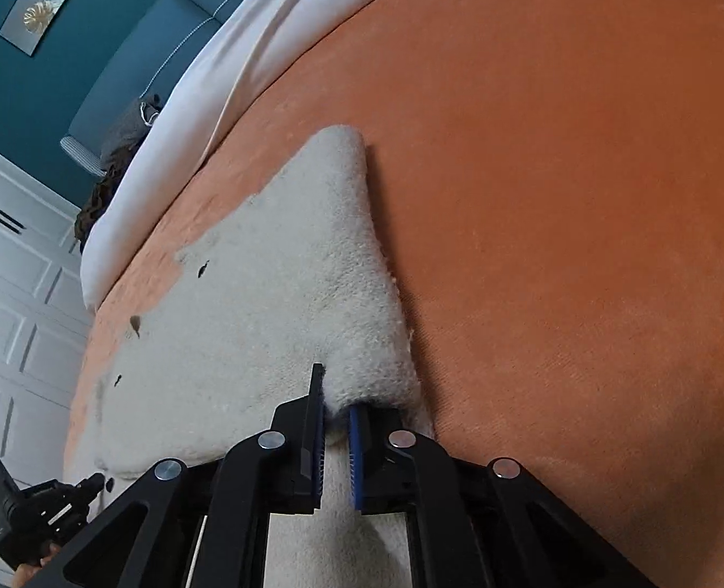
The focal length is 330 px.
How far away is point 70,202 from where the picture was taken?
148.4cm

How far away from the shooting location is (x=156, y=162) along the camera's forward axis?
60.6cm

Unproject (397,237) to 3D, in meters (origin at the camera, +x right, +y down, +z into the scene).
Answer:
(0.017, -0.027, 0.157)

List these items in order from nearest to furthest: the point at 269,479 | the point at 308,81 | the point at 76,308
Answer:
the point at 269,479, the point at 308,81, the point at 76,308

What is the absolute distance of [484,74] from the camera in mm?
177

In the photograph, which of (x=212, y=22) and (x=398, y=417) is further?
(x=212, y=22)

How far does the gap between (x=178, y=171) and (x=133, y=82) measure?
106.0cm

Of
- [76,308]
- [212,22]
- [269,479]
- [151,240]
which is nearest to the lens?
[269,479]

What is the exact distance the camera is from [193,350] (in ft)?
0.750

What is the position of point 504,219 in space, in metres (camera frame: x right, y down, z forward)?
(0.057, -0.030, 0.124)

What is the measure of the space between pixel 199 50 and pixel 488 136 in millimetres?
1523

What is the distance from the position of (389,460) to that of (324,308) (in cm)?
8.5

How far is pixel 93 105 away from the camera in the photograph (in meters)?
1.061

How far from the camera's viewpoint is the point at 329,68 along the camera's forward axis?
397mm

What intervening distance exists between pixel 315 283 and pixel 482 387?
95 millimetres

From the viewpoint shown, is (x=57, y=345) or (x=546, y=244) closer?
(x=546, y=244)

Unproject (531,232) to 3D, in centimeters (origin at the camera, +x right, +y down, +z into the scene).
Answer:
(6.4, -2.3, 11.3)

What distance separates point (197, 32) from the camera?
3.259 ft

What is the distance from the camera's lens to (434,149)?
170mm

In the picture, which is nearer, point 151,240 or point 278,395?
point 278,395

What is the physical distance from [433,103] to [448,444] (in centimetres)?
20.1

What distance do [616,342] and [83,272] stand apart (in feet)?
3.919

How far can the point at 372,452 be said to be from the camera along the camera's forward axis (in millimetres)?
79
